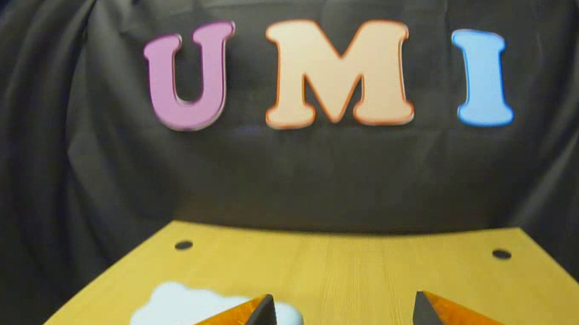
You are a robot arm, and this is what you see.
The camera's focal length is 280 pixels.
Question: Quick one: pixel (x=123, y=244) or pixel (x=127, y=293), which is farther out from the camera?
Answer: Pixel (x=123, y=244)

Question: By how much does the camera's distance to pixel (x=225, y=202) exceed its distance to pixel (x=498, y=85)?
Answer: 23.4 centimetres

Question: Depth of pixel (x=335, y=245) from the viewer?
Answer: 63.8 centimetres

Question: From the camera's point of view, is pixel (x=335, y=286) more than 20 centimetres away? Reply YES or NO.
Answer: YES

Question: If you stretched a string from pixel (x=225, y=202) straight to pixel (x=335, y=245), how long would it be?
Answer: 31.8 centimetres

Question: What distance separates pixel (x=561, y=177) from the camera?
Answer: 47.5 centimetres

